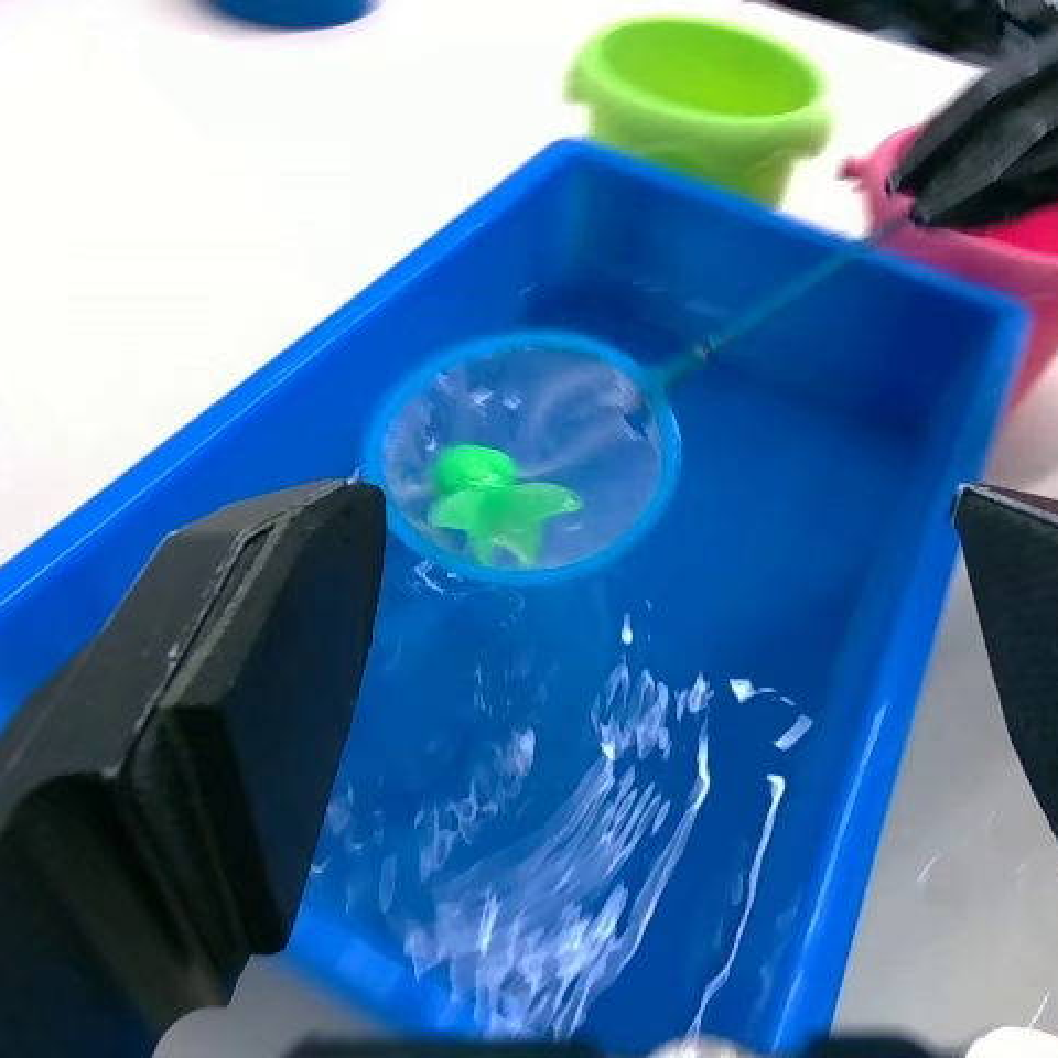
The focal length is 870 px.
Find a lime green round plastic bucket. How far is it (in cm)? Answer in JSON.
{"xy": [737, 89], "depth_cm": 40.9}
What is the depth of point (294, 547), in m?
0.071
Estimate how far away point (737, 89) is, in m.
0.409
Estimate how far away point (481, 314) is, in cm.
31.2
